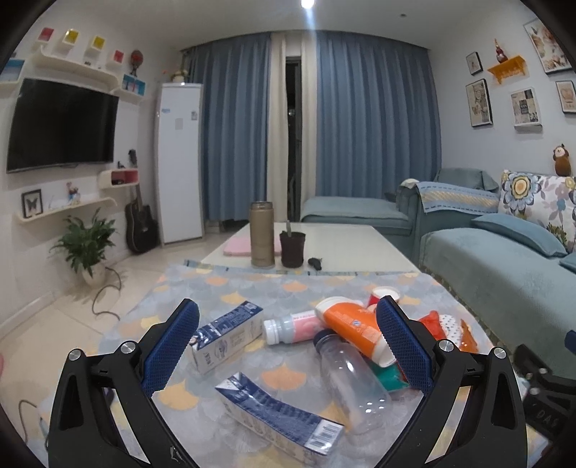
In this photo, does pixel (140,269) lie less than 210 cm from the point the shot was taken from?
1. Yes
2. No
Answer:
1. Yes
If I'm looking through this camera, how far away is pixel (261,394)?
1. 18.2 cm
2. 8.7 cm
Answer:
1. 18.2 cm
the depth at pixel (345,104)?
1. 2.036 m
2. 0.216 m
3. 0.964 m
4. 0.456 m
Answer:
1. 2.036 m
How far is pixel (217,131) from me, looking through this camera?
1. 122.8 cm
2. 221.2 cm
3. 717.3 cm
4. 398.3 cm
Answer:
2. 221.2 cm
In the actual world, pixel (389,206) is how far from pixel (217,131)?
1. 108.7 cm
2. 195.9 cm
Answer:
2. 195.9 cm
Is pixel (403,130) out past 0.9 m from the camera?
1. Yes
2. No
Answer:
1. Yes
